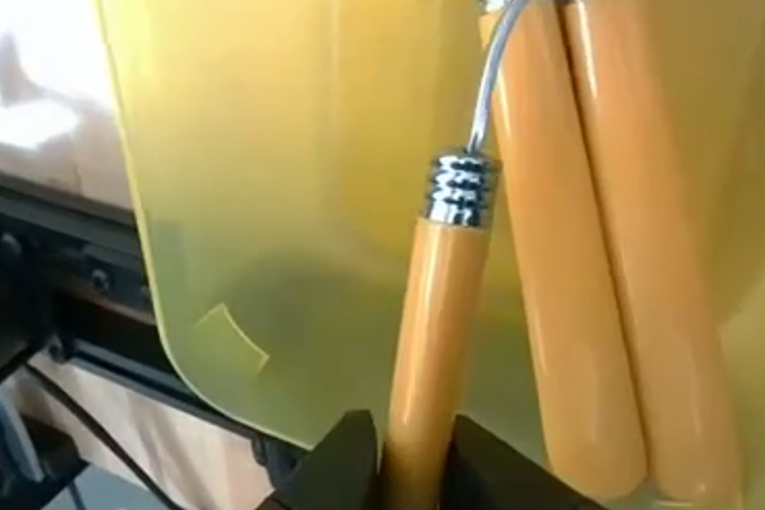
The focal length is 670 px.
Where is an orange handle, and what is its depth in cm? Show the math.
Location: (573, 316)
Edges: (517, 258), (604, 243)
Span in pixels = √((604 - 517)² + (258 - 243)²) = 88 px
Physical span ≈ 1.5 cm
Distance from the camera = focal length · physical span / span in pixels = 670 · 1.5 / 88 = 11.4 cm
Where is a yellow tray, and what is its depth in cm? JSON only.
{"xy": [295, 48], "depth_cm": 16.6}
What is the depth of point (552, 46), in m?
0.109
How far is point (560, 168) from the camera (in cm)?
11.6
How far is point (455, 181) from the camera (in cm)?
8.3
